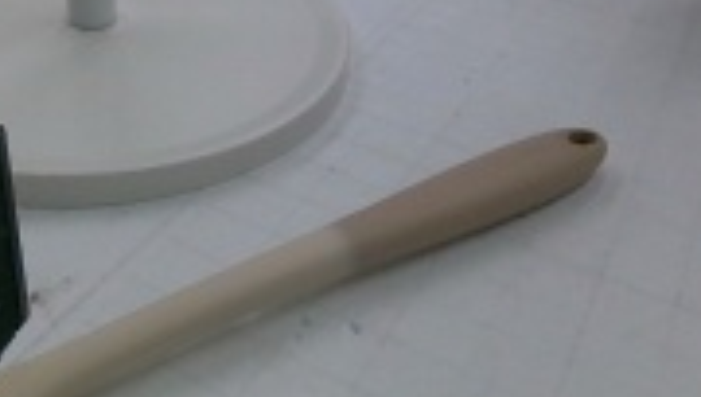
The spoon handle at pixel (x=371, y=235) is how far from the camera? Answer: 24.7 centimeters
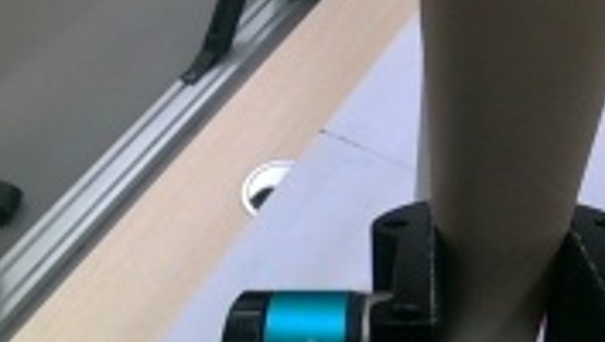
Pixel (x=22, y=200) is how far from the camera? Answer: 137.7 centimeters
